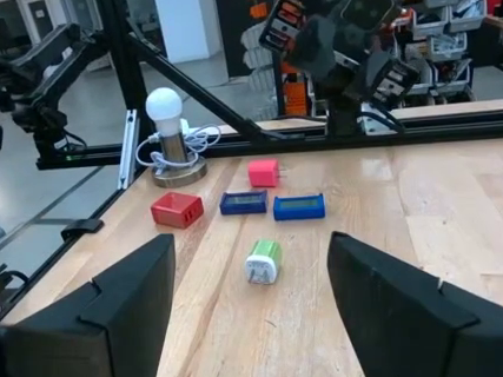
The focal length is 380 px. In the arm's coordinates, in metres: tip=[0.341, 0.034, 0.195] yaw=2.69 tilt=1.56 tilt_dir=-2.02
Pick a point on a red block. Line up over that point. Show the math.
Red block: pixel (177, 209)
Going straight down, the gripper lands: below the image
Gap right in the image: about -0.086 m
Gap up in the image: about 0.357 m
Image right, in the arm's axes = (cos(yaw), sin(yaw)) = (cos(2.69), sin(2.69)) = (-0.900, 0.436)
Image up, in the arm's axes = (-sin(yaw), cos(yaw)) = (-0.436, -0.900)
Move = gap right * image right + gap up * image up = -0.086 * (-0.900, 0.436) + 0.357 * (-0.436, -0.900) = (-0.078, -0.359) m
New position = tip + move = (0.341, 0.034) + (-0.078, -0.359) = (0.263, -0.325) m
Length of the move = sqrt((-0.078)^2 + (-0.359)^2) = 0.367 m
Lined up before the move (within 0.02 m)? 0.367 >= 0.02, so no
